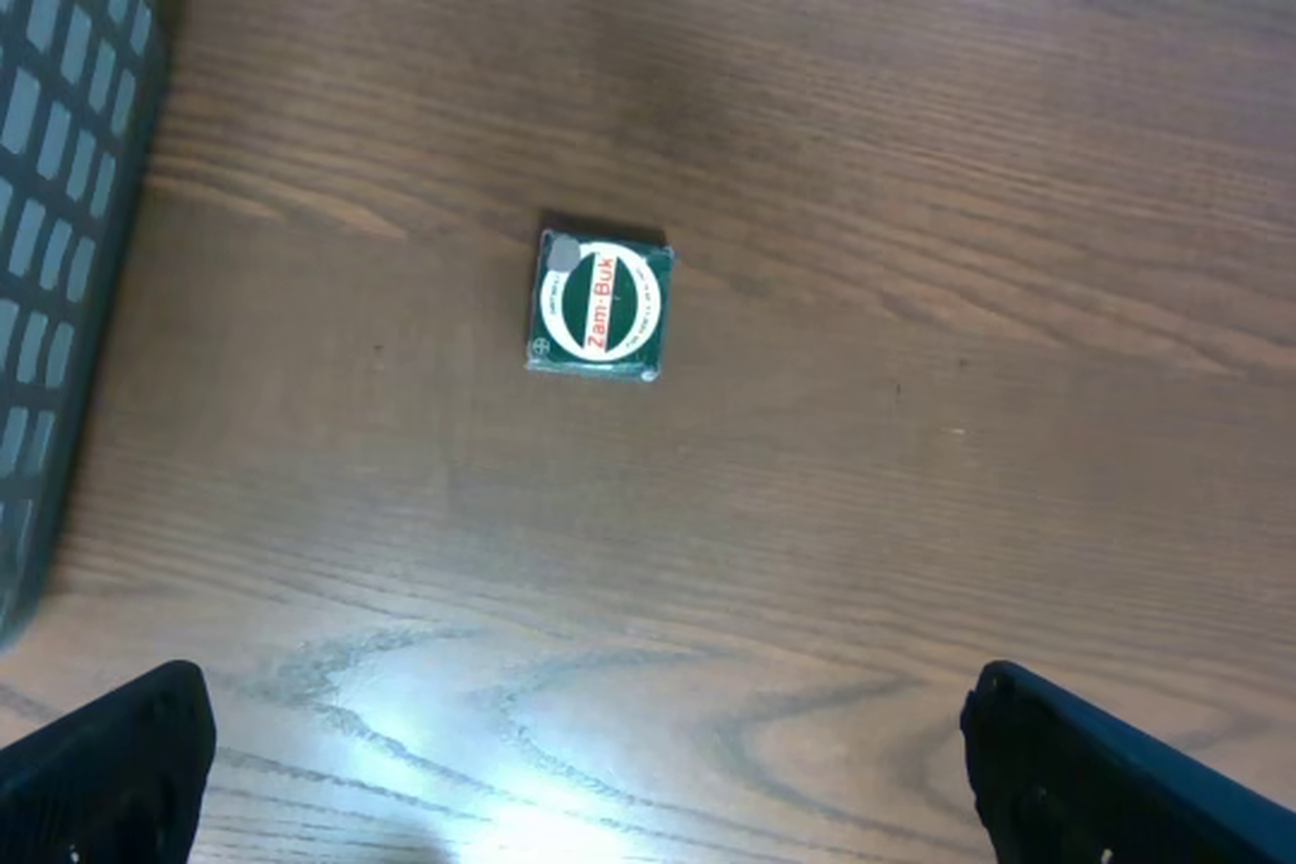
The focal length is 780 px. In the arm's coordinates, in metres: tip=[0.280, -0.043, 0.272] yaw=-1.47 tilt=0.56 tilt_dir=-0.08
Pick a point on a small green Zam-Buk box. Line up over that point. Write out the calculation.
Small green Zam-Buk box: pixel (606, 274)
Going straight down, the gripper lands at: (513, 558)
Error right in the picture ≈ 0.039 m
Error up in the picture ≈ 0.133 m
Picture right, in the arm's axes = (cos(yaw), sin(yaw)) = (cos(-1.47), sin(-1.47)) = (0.101, -0.995)
Picture up, in the arm's axes = (-sin(yaw), cos(yaw)) = (0.995, 0.101)
Move = error right × picture right + error up × picture up = 0.039 × (0.101, -0.995) + 0.133 × (0.995, 0.101) = (0.136, -0.025) m
Goal = tip + move = (0.280, -0.043) + (0.136, -0.025) = (0.416, -0.068) m
Length of the move = √(0.136² + (-0.025)²) = 0.138 m
Already lined up (within 0.02 m)? 0.138 ≥ 0.02, so no
